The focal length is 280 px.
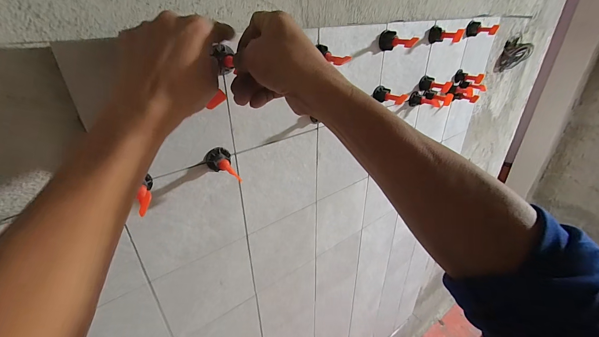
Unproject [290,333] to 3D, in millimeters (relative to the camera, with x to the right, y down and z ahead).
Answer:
(-22, 406, 676)

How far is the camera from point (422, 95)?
1.985ft

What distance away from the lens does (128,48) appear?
22.7 centimetres

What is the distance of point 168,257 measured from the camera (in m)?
0.385

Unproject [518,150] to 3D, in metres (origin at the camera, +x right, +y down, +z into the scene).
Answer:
(1.618, -0.133, 2.058)

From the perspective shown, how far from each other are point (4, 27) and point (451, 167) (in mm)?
373

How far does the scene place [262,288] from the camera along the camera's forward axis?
537 millimetres

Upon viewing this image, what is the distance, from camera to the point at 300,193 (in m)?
0.506

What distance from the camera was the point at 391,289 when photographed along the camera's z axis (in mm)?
986

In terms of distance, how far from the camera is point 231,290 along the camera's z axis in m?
0.484

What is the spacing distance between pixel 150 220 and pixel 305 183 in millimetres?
255

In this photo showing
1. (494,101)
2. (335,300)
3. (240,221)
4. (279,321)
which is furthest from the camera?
(494,101)

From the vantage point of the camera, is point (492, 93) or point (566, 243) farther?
point (492, 93)

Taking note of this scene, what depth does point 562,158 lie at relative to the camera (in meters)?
2.047

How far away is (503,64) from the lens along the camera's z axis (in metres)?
0.889

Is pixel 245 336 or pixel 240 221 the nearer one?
pixel 240 221

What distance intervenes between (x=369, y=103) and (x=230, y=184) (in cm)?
24.9

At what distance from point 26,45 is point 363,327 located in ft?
3.605

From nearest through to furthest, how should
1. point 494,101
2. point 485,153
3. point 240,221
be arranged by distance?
point 240,221
point 494,101
point 485,153

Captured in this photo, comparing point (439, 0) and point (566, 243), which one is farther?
point (439, 0)

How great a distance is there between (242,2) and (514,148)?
237.4 cm

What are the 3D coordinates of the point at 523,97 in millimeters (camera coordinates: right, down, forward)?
(892, -280, 1108)

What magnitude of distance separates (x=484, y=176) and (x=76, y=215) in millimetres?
274
